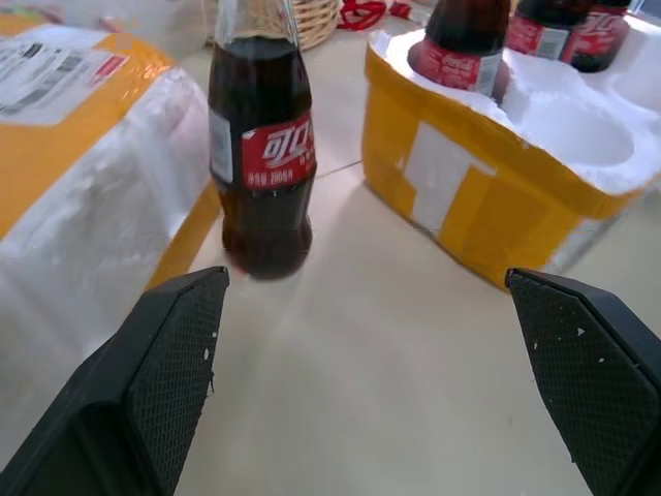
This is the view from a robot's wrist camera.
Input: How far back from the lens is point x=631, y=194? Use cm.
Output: roughly 19 cm
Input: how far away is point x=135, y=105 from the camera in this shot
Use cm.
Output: roughly 20 cm
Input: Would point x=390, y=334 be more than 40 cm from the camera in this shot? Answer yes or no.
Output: no
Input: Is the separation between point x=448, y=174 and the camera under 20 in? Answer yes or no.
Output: yes
